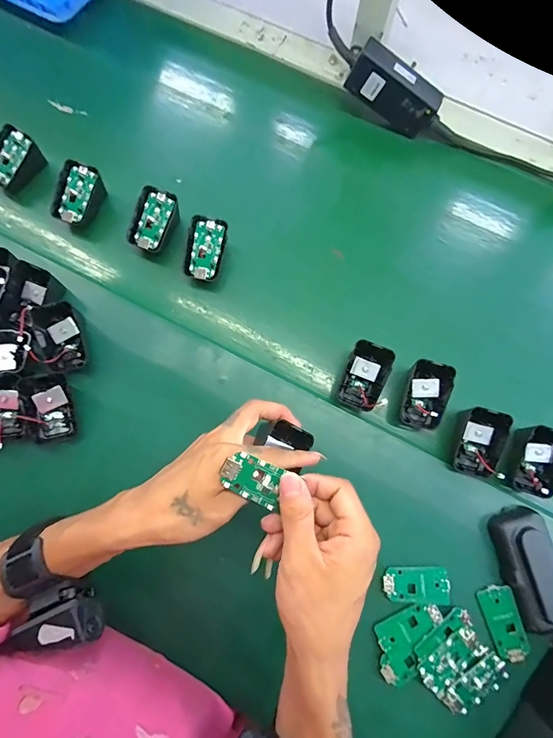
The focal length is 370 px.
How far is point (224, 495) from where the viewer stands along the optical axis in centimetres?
27.5

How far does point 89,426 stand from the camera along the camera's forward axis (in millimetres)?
390

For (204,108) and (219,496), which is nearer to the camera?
(219,496)

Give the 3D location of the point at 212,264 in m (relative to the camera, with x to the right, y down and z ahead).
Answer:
(-0.073, -0.118, 0.421)

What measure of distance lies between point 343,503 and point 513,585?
0.228m

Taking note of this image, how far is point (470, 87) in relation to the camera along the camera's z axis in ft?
1.803

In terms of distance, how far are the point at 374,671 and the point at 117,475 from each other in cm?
31.6

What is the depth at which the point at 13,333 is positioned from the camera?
378 millimetres

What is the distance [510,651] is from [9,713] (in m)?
0.407

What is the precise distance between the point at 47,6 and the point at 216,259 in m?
0.439

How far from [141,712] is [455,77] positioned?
2.682 ft

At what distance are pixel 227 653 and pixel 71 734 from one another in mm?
175

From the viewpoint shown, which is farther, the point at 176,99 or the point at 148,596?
the point at 176,99

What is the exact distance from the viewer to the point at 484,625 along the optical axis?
14.04 inches

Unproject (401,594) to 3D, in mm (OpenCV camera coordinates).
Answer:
(121, 219, 359)

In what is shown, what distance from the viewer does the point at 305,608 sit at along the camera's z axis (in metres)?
0.238

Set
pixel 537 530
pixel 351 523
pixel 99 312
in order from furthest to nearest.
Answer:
pixel 99 312
pixel 537 530
pixel 351 523

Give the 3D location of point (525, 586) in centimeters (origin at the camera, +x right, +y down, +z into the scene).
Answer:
(23.5, 20.5, 34.9)

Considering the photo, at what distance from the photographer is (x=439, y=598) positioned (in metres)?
0.360

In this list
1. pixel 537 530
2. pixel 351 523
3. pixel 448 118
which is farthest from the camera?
pixel 448 118

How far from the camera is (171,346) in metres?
0.412

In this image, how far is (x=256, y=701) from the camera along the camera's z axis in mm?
339

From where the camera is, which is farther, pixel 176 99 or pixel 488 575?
pixel 176 99
